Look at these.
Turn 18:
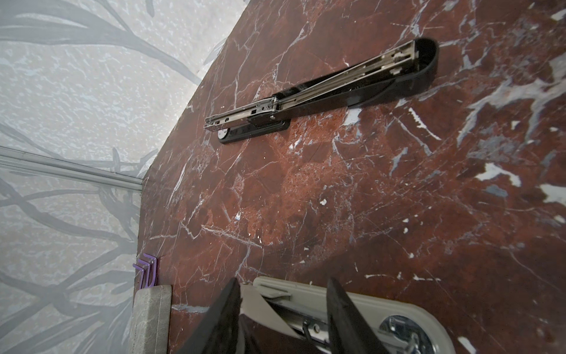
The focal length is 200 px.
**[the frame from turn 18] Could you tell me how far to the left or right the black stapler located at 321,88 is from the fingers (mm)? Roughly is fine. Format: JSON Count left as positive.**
{"left_mm": -38}

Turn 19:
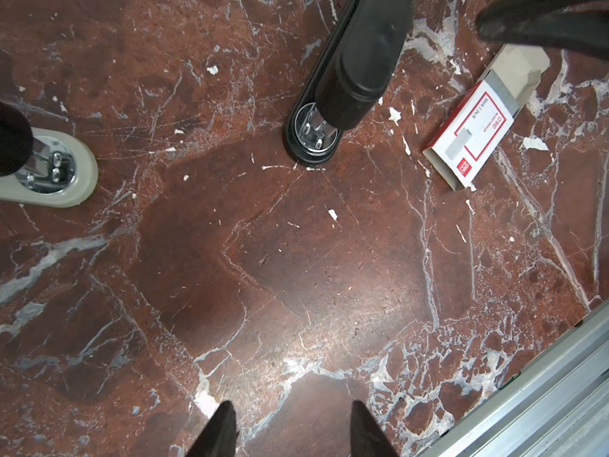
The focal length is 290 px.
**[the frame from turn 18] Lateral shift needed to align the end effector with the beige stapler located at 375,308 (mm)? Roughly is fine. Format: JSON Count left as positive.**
{"left_mm": -60}

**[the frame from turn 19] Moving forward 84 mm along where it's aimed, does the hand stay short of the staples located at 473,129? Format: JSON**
{"estimate": true}

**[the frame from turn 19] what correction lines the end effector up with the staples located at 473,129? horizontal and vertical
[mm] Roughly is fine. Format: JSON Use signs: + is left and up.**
{"left_mm": -136, "up_mm": 70}

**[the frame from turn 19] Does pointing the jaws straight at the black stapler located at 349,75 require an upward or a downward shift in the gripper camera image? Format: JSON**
{"estimate": "up"}

